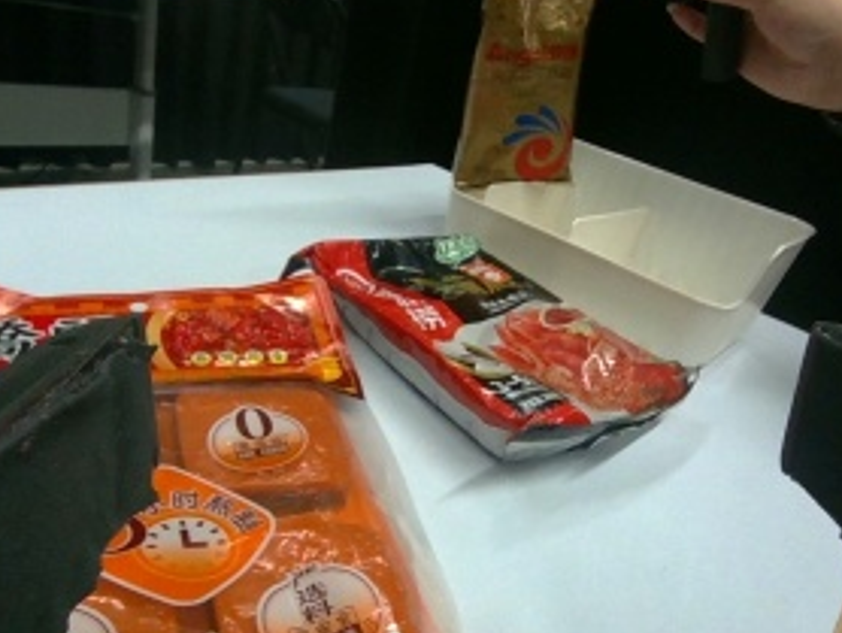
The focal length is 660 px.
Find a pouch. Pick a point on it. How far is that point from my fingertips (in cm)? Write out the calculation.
Where the fingertips would meet: pixel (465, 365), depth ~ 11.4 cm
Pouch: pixel (525, 86), depth ~ 45.9 cm
Ahead = object depth - fingertip depth = 45.9 - 11.4 = 34.5 cm
Right of the fingertips ~ 7.1 cm
Down from the fingertips ~ -17.2 cm
Straight-line distance = sqrt(ahead**2 + right**2 + down**2) = sqrt(34.5**2 + 7.1**2 + (-17.2)**2) = 39.2 cm
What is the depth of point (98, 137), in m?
1.76
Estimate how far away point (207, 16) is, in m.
2.27
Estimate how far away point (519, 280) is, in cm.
42.6
